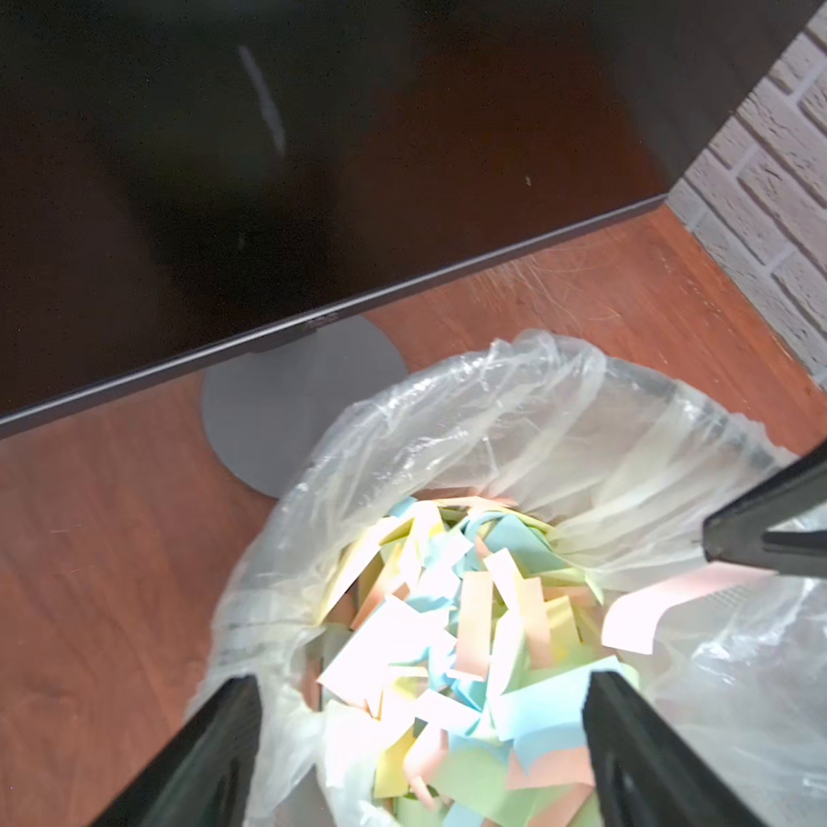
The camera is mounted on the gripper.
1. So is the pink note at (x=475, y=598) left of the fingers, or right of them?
My answer: right.
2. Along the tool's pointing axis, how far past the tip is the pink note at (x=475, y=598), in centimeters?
Something like 13.1 cm.
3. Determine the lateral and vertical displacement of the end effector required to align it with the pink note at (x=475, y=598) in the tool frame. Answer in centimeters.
The gripper should go 2.7 cm right and 11.9 cm down.
